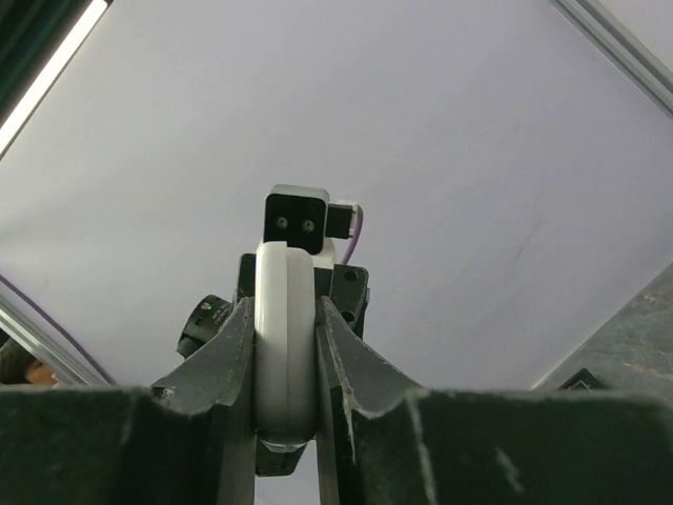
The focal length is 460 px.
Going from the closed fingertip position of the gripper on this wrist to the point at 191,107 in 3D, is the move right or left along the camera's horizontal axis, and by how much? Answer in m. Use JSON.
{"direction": "left", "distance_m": 0.226}

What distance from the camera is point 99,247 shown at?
30.47 inches

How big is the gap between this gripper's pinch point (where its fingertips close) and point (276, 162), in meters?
0.639

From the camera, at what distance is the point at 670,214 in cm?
78.7

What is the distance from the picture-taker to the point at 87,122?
0.737m

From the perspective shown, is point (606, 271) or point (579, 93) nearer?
point (579, 93)

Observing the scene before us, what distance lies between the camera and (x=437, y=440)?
0.109 feet

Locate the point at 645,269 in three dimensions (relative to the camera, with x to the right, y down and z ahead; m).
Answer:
(0.508, 0.029, 0.801)

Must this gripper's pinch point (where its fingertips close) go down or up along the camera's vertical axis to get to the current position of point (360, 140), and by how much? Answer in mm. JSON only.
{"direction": "up", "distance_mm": 202}

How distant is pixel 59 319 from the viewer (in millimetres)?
794

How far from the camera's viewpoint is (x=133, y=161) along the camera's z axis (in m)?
0.750

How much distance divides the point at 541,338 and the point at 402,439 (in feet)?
2.833

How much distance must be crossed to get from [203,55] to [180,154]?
0.165m

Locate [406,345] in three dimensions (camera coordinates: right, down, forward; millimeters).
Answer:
(121, 164, 816)

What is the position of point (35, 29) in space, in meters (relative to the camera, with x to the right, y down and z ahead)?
(-1.400, -1.036, 1.972)

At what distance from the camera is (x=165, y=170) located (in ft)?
2.476

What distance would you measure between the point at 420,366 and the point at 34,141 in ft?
2.575

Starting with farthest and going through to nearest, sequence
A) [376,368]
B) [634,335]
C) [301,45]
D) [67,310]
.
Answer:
1. [67,310]
2. [301,45]
3. [634,335]
4. [376,368]

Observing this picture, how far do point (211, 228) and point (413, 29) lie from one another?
46.0 cm

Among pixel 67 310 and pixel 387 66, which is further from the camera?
pixel 67 310

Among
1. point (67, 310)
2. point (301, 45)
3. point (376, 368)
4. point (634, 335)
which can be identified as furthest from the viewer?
point (67, 310)

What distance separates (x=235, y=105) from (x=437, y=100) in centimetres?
33.0

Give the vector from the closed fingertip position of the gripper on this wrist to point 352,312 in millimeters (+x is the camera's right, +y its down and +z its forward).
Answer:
(25, 17, 115)

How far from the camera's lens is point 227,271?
0.787m

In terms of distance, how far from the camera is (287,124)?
0.748 m

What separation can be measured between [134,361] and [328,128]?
1.796 feet

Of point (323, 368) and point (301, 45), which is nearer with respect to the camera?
point (323, 368)
